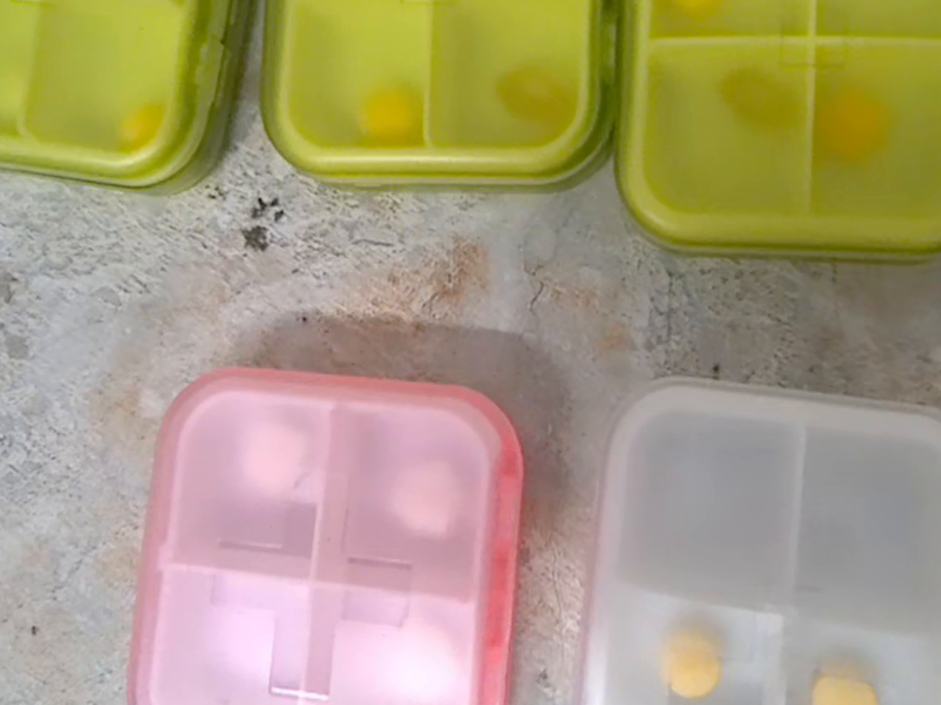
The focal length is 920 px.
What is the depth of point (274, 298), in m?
0.202
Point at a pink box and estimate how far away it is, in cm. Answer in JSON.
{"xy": [330, 536], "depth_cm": 17.2}
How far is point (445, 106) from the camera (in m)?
0.180
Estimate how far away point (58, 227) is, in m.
0.211
